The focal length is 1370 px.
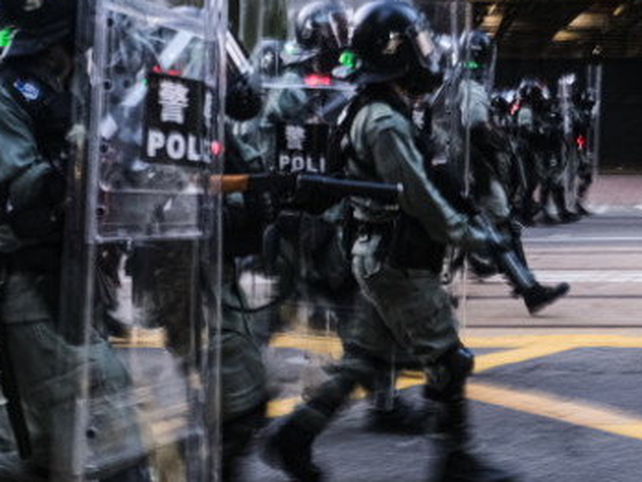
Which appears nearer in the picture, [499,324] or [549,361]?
[549,361]

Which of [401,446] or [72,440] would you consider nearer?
[72,440]

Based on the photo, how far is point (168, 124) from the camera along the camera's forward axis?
3.18 metres

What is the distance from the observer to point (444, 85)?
6010 mm

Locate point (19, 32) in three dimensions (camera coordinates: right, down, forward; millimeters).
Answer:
(-740, -513, 3352)

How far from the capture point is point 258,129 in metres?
6.51

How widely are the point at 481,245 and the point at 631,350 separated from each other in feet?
10.4

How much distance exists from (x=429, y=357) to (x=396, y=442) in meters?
1.08

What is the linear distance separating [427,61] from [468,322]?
4180 millimetres

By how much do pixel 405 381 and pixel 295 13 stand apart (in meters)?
1.95

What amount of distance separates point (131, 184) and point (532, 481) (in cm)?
245

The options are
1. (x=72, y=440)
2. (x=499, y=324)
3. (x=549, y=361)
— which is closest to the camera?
(x=72, y=440)

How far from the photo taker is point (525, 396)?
6.50m

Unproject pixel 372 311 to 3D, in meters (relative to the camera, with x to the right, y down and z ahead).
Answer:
(0.19, 0.27, 5.14)

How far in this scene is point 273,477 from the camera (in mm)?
5169

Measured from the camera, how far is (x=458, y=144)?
608cm

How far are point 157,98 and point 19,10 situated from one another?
18.0 inches

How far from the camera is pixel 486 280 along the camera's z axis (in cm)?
1092

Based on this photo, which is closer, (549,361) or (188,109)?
(188,109)

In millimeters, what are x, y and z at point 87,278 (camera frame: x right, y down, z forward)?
(-524, 85, 3061)

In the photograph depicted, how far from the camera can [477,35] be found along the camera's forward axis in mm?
9512

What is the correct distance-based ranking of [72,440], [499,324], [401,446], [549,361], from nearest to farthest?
[72,440], [401,446], [549,361], [499,324]

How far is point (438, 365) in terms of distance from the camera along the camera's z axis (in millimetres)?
4707
